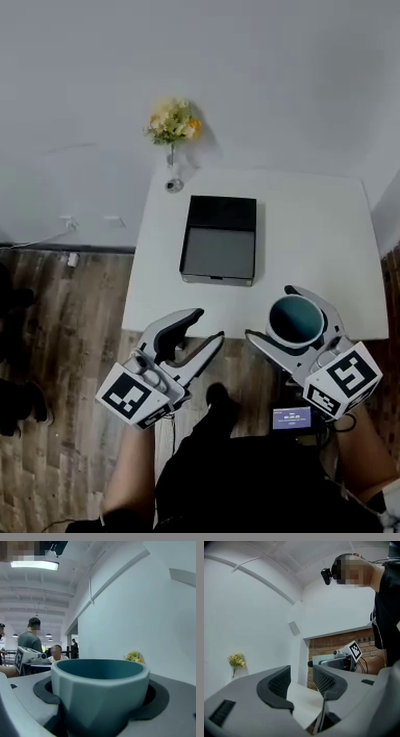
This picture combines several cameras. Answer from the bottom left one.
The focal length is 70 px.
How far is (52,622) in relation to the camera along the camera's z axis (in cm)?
466.5

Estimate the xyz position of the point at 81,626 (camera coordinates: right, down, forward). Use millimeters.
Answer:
(-476, -343, 1885)

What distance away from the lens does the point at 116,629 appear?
847 mm

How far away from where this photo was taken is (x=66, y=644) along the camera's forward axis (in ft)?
13.161

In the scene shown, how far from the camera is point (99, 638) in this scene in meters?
1.153

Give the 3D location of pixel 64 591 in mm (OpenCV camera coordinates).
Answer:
(-1338, -1850, 2176)

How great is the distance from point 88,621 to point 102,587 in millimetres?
757

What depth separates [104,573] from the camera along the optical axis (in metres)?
0.916

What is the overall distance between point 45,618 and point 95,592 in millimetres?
4989

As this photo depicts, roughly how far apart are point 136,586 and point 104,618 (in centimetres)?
62.1

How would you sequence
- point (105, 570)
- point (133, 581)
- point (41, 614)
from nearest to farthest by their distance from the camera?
point (133, 581), point (105, 570), point (41, 614)

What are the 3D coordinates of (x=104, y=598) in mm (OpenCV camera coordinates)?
(113, -672, 1026)

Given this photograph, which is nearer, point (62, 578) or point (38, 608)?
point (62, 578)

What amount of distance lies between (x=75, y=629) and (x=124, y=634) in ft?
10.107

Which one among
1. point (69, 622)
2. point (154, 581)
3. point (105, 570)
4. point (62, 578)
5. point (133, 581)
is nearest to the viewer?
point (154, 581)

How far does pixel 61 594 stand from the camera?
7.471 ft

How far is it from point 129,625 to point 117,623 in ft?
0.598

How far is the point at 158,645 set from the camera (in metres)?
0.459

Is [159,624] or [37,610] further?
[37,610]

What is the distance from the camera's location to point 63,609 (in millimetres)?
4059

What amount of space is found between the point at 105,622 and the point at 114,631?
227 mm

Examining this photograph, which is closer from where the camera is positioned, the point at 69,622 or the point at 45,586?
the point at 45,586

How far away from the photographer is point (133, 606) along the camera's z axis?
63.7 cm
